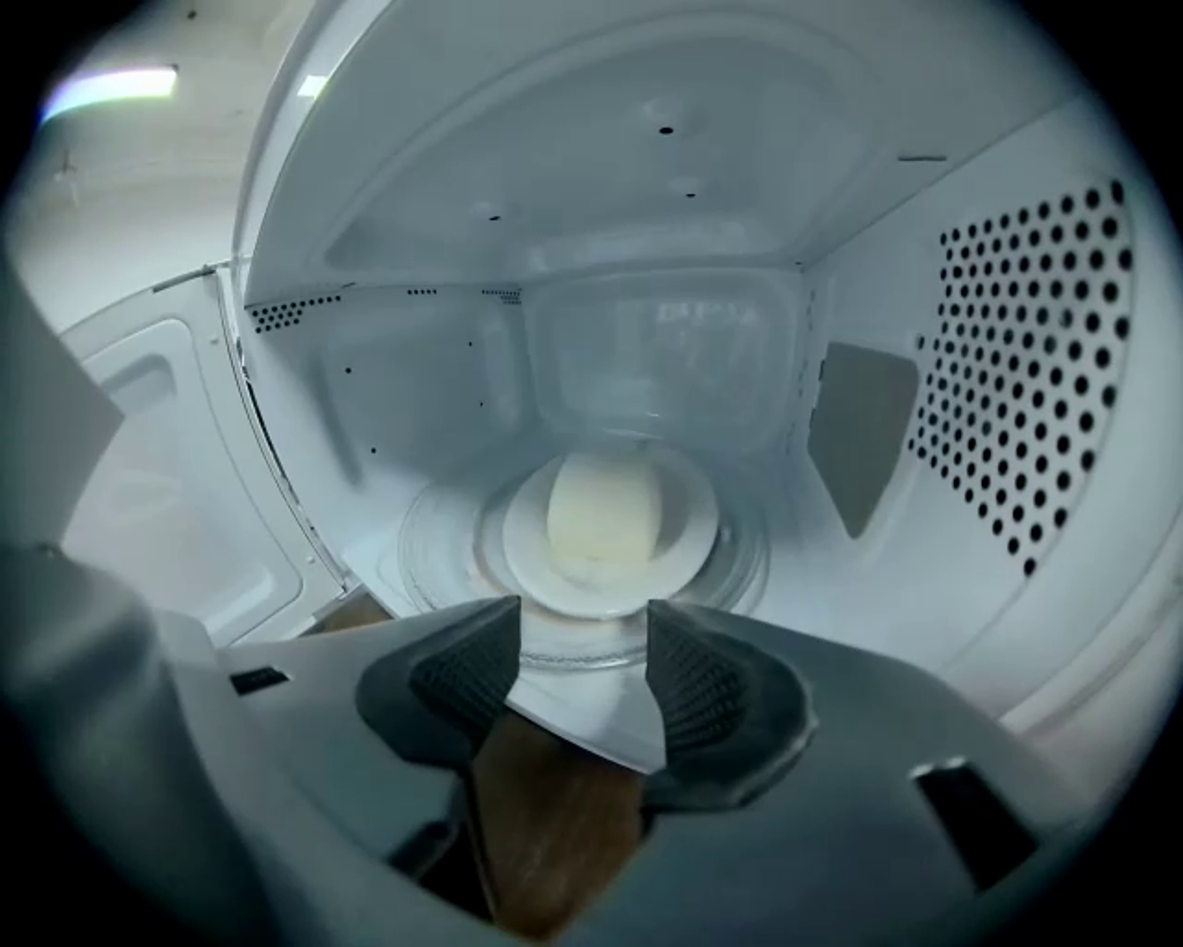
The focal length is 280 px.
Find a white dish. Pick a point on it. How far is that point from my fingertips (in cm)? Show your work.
Where the fingertips would meet: at (574, 601), depth ≈ 10.7 cm
White dish: at (601, 518), depth ≈ 13.8 cm
Ahead = object depth - fingertip depth = 13.8 - 10.7 = 3.1 cm
Right of the fingertips ≈ 1.2 cm
Down from the fingertips ≈ -2.9 cm
Total distance = √(ahead² + right² + down²) = √(3.1² + 1.2² + (-2.9)²) = 4.4 cm
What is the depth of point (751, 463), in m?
0.233
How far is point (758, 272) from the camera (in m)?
0.182
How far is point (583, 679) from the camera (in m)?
0.100
